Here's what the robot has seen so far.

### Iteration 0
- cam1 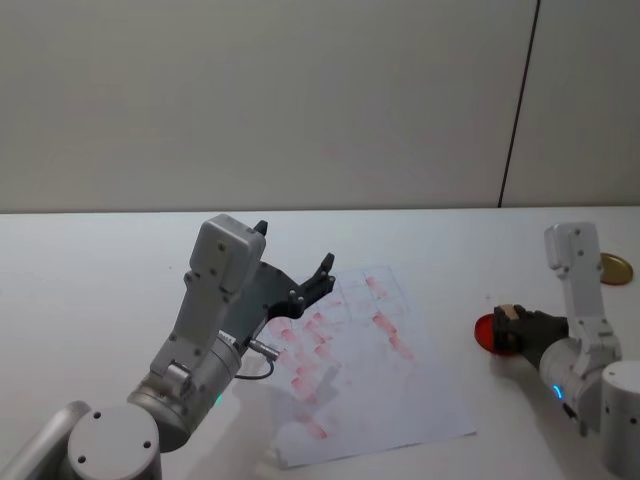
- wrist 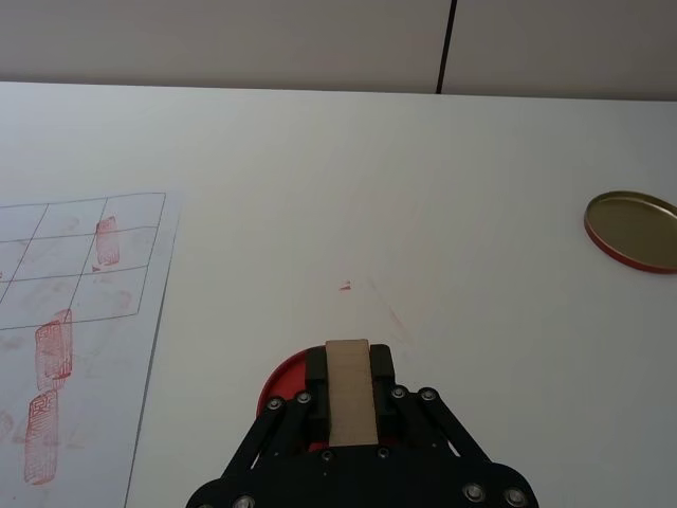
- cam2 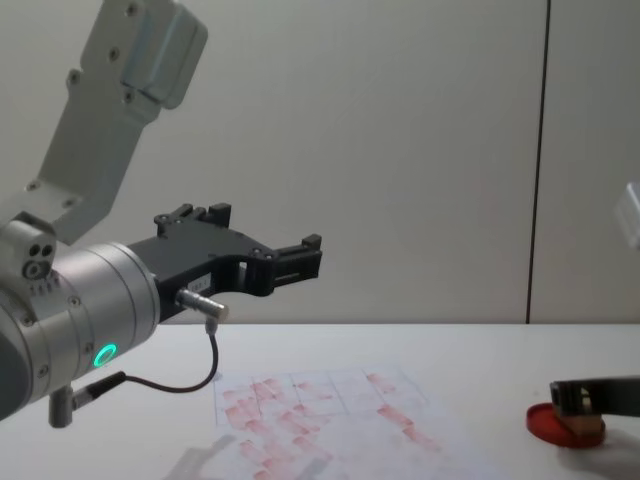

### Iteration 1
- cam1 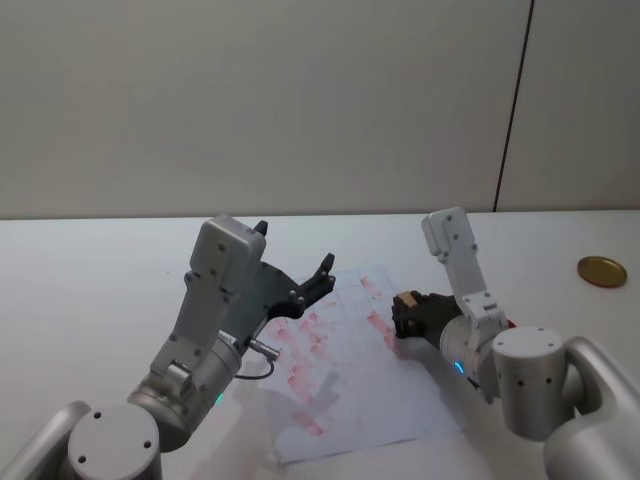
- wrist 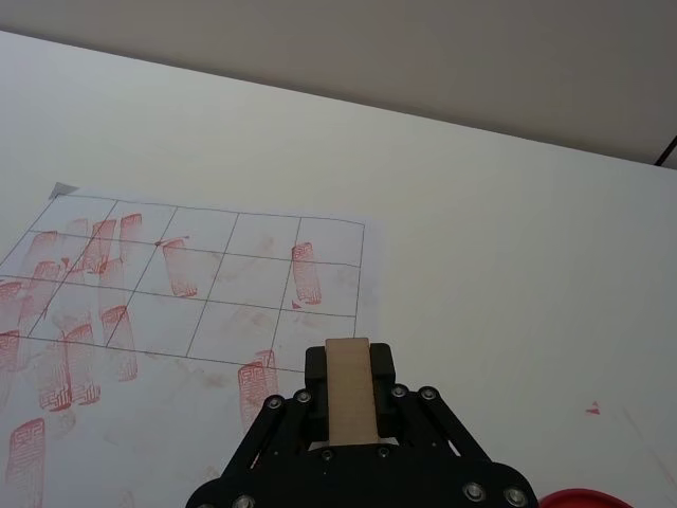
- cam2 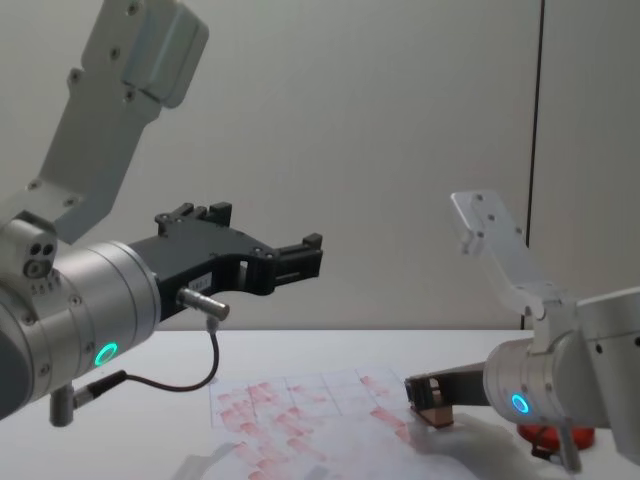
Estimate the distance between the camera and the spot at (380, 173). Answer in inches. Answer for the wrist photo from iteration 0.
11.1
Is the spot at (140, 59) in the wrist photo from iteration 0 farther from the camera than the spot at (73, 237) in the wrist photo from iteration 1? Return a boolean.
True
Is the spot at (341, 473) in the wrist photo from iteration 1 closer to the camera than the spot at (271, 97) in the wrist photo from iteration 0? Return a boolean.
True
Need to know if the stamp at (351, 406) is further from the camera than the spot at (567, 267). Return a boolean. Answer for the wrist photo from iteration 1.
False
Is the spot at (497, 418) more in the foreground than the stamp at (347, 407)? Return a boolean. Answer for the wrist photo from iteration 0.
False
